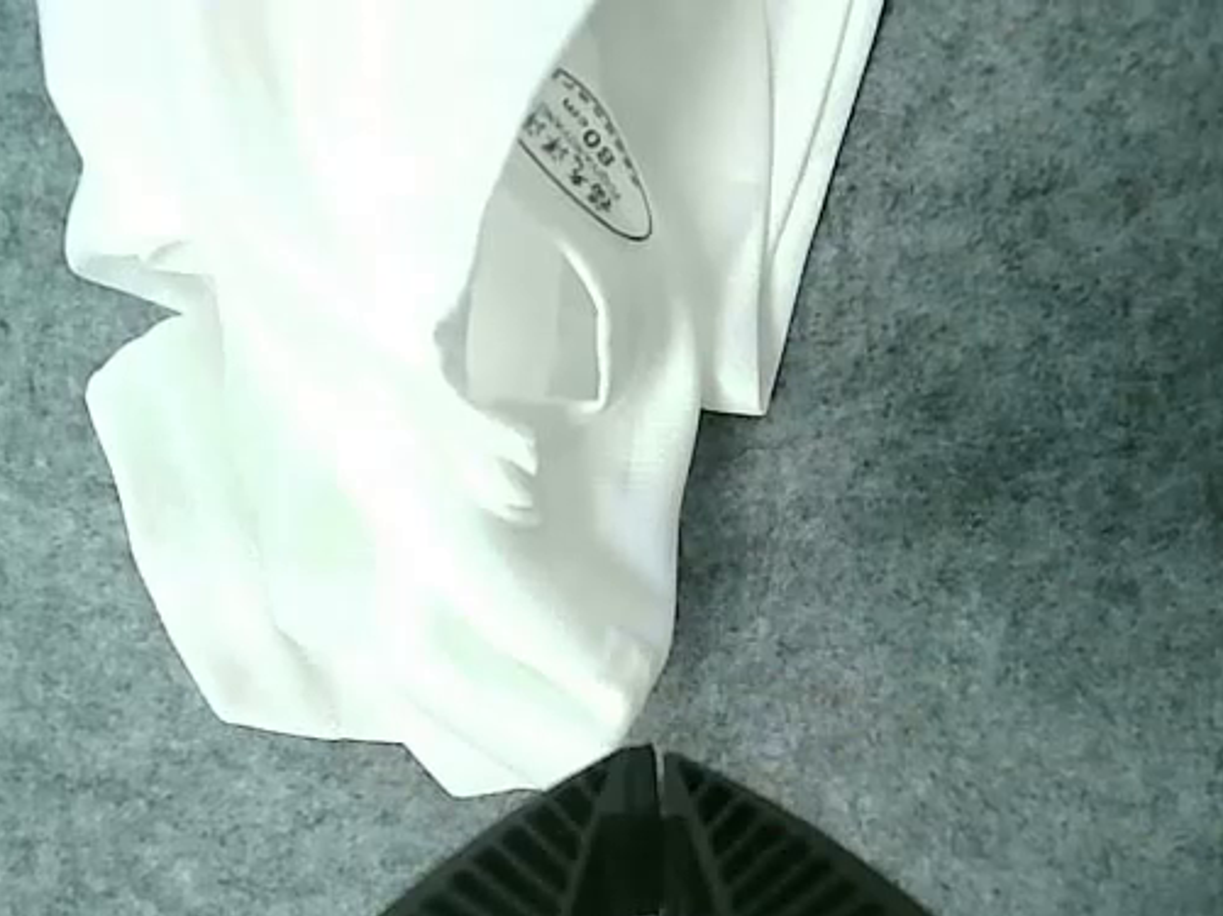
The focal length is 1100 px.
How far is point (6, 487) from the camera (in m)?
0.22
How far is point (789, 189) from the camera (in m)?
0.19
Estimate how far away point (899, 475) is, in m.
0.20
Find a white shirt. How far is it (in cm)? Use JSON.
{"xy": [384, 394], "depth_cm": 14.6}
